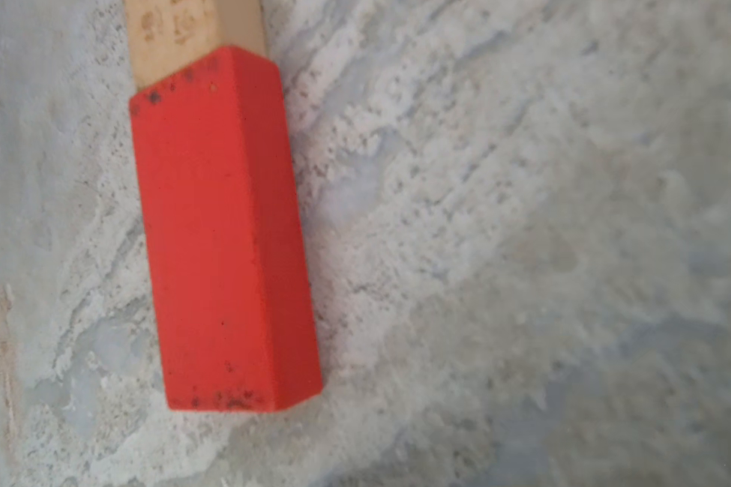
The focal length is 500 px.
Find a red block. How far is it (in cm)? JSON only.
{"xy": [229, 232], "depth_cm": 9.0}
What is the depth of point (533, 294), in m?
0.076
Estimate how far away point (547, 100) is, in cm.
7.3
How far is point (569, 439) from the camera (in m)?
0.074
